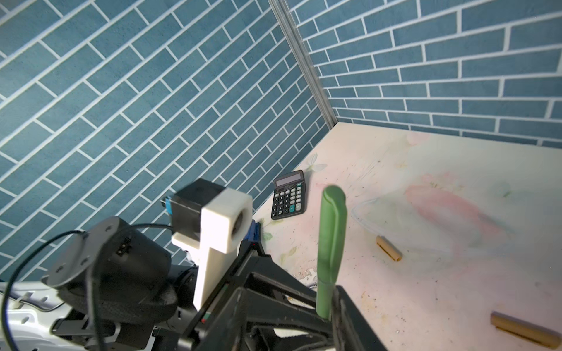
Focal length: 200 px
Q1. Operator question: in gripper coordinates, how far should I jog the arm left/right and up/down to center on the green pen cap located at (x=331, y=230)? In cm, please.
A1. Right by 2.3 centimetres, up by 2.7 centimetres.

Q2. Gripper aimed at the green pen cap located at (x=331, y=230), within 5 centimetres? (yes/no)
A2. Yes.

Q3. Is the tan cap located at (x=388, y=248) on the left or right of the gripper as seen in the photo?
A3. Right.

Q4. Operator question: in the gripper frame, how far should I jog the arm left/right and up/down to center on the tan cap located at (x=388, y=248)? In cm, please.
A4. Right by 20.7 centimetres, down by 19.6 centimetres.

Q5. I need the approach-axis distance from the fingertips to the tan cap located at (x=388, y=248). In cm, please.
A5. 23.3 centimetres.

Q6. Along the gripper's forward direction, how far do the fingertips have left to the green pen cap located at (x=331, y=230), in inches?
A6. 0.5 inches.

